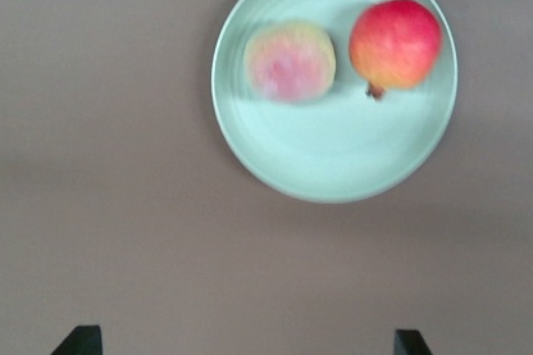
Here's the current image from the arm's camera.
Input: Which one would be too big for the other's tight-fitting case, the peach at [288, 55] or the green plate at [340, 148]?
Output: the green plate
Input: If you could just squeeze the peach at [288, 55] through an opening, would the green plate at [340, 148] make it through that same opening?
Output: no
